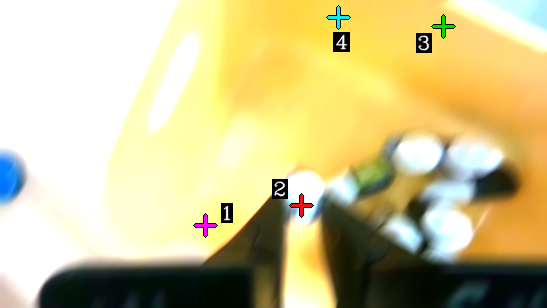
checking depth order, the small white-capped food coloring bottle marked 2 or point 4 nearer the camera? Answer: The small white-capped food coloring bottle marked 2
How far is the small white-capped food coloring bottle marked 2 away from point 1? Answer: 75 mm
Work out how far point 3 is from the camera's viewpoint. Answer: 107 mm
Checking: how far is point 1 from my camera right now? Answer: 155 mm
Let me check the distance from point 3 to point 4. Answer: 47 mm
